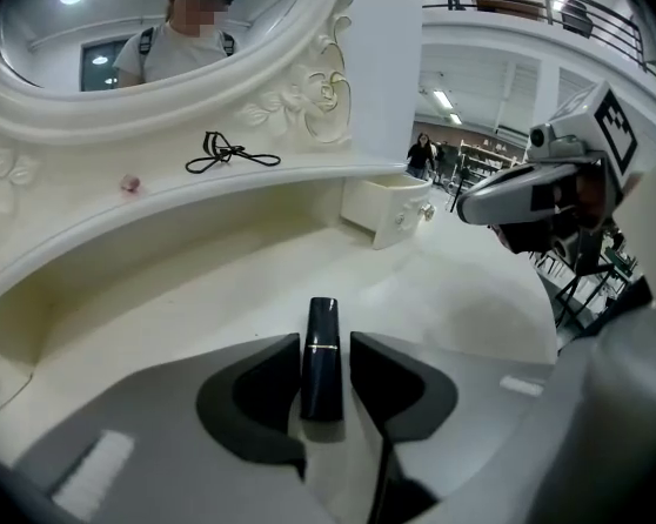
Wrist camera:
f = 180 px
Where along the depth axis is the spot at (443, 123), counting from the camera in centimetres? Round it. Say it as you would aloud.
Two hundred eighty-eight centimetres

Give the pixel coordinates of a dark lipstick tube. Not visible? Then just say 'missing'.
(321, 356)

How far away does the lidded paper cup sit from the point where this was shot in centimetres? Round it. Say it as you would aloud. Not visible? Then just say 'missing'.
missing

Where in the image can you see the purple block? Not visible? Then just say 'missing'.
missing

